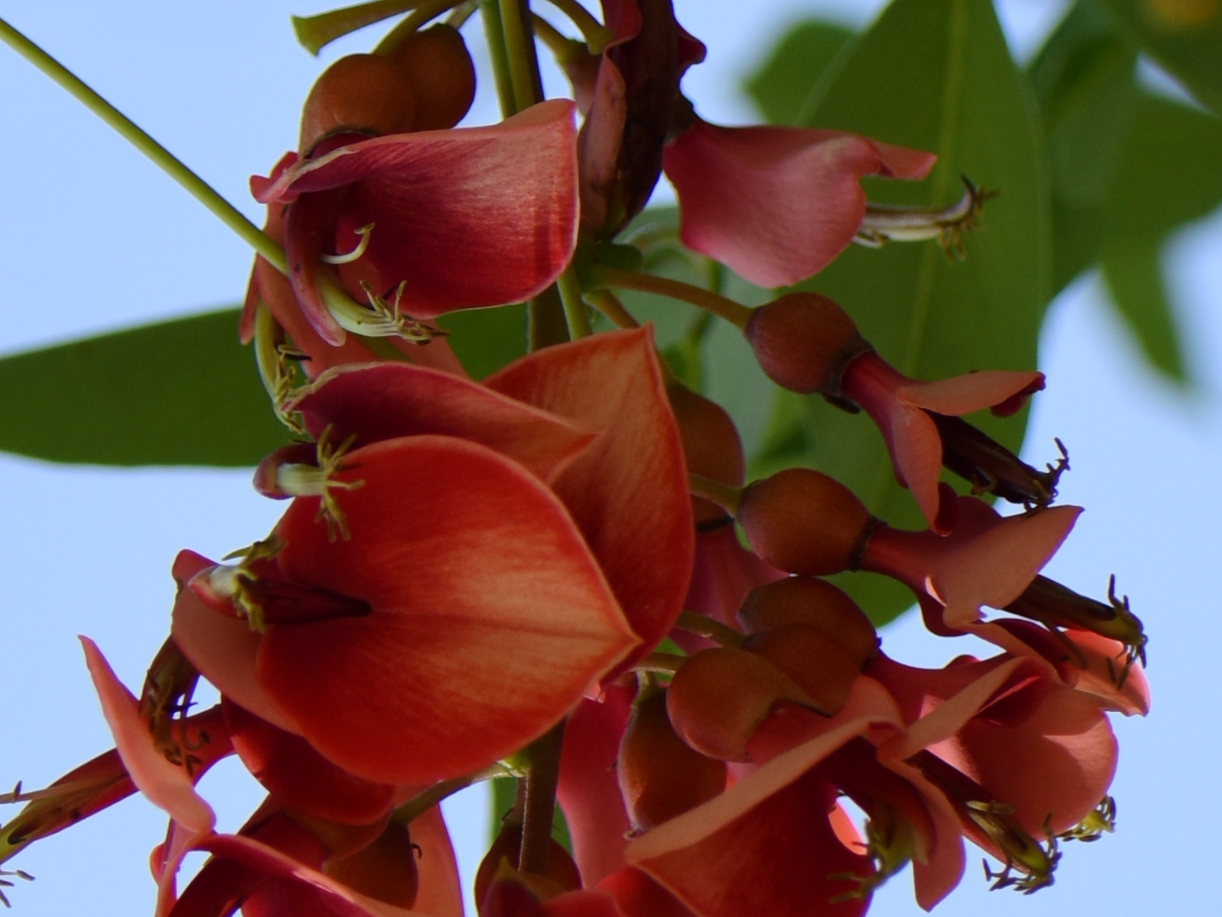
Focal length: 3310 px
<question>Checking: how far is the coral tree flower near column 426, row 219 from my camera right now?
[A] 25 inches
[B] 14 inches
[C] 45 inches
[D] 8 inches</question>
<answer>B</answer>
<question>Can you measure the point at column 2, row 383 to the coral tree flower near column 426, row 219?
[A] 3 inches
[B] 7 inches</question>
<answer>B</answer>
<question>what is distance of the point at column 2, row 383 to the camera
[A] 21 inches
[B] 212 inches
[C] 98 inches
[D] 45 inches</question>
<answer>A</answer>
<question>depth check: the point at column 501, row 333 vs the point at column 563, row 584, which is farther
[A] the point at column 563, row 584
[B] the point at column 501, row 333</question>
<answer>B</answer>
